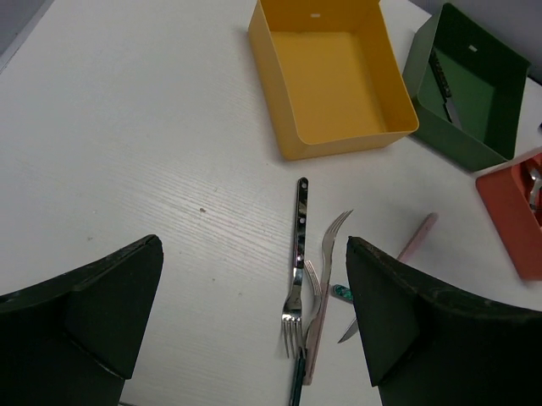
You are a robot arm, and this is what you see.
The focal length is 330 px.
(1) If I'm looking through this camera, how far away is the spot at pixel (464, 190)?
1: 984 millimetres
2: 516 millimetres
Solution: 2: 516 millimetres
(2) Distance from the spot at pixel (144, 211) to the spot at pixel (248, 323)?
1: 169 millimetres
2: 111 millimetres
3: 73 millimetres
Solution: 1: 169 millimetres
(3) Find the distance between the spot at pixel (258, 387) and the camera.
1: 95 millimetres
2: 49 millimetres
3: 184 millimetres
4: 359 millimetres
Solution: 4: 359 millimetres
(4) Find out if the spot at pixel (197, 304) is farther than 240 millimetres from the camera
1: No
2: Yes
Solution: 2: Yes
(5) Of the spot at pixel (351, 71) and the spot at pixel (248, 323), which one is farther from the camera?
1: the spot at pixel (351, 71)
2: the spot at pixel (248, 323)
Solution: 1: the spot at pixel (351, 71)
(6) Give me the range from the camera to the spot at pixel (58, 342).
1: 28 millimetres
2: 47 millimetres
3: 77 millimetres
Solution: 3: 77 millimetres
